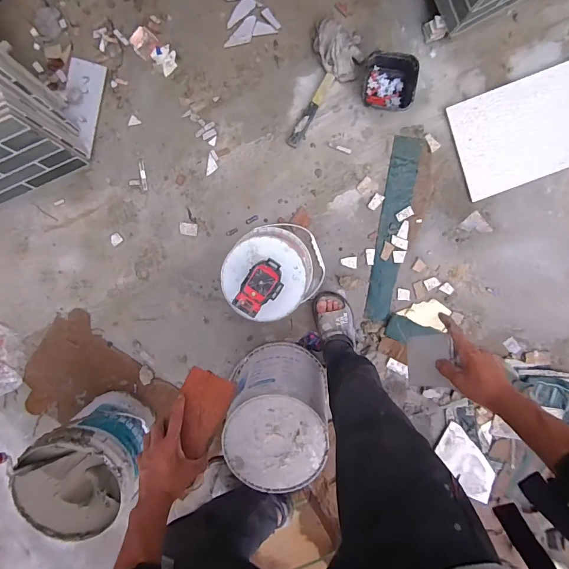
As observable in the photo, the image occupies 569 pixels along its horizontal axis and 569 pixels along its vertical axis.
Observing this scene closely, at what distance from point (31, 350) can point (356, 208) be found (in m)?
1.24

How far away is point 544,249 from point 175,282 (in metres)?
1.22

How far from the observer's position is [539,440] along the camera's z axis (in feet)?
1.52

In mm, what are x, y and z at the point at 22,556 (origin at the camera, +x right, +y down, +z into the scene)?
(-1035, 1073, 1439)

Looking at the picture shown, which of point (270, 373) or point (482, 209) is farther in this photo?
point (482, 209)

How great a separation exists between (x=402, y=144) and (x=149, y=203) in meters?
0.83

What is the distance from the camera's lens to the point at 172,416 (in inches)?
24.07

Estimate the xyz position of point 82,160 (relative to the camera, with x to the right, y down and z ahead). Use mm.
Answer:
(-633, -389, 1142)

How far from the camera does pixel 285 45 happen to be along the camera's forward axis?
1112mm

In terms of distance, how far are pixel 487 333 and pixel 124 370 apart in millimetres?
1257

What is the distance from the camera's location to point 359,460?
603mm

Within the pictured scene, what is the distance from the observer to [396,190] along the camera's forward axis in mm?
1178

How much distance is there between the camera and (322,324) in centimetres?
116.5

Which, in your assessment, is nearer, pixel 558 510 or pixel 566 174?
pixel 558 510

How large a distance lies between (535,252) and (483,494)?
85.3 centimetres

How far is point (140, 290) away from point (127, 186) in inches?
13.48

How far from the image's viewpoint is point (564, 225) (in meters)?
1.18

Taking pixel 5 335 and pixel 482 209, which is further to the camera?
pixel 5 335

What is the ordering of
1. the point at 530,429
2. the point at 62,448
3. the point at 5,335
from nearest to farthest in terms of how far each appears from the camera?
the point at 530,429 < the point at 62,448 < the point at 5,335

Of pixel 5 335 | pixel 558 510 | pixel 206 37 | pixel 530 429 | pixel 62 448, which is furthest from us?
pixel 5 335

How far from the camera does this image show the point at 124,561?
17.79 inches

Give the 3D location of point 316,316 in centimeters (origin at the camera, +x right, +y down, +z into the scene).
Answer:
(10.6, 10.6, 120.5)

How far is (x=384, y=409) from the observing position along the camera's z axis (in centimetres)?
66.3
